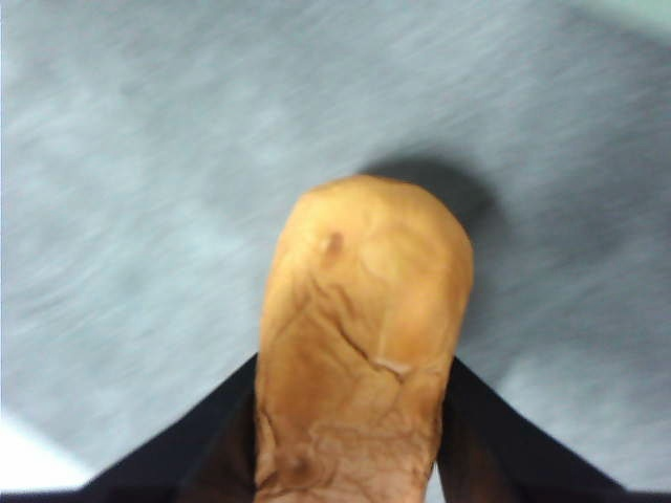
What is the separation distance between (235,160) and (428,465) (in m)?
0.100

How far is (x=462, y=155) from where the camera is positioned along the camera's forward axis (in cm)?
12.8

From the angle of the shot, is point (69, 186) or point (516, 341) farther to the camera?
point (69, 186)

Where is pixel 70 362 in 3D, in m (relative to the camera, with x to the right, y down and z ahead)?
(-0.100, 0.041, 0.174)

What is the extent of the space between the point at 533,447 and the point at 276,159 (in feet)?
0.334

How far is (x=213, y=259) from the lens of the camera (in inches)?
5.99

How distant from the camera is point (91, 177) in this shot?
160 millimetres

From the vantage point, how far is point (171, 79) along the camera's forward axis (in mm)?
147

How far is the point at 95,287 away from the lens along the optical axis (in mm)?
166

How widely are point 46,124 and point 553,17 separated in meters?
0.160

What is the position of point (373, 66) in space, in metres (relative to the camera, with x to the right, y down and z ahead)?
(0.008, -0.051, 0.131)

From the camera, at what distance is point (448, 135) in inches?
5.05

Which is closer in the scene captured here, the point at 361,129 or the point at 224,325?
the point at 361,129

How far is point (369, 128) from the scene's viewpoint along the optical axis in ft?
0.438

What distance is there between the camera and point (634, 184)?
119mm

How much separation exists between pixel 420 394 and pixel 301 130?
0.273ft

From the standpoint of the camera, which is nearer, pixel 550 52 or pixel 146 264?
pixel 550 52

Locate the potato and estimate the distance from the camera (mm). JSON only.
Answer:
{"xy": [362, 335], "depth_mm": 92}
